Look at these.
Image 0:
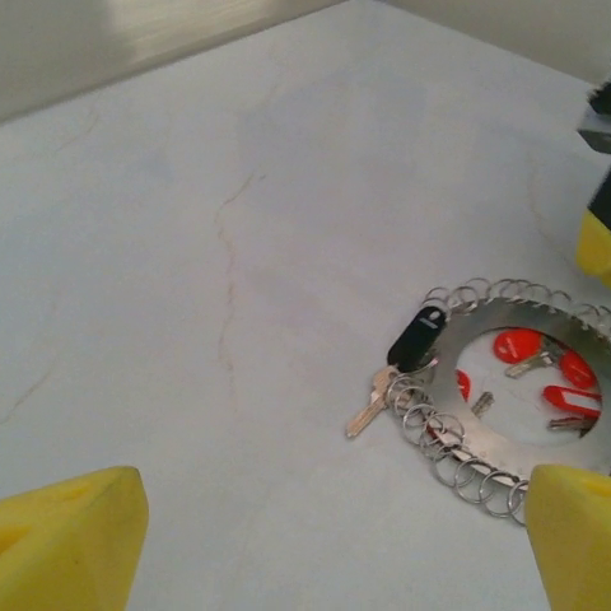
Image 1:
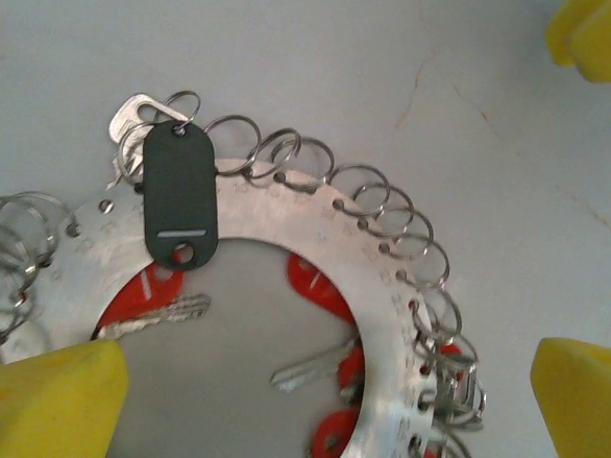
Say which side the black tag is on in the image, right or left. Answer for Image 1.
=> Left.
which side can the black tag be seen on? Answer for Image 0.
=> Right.
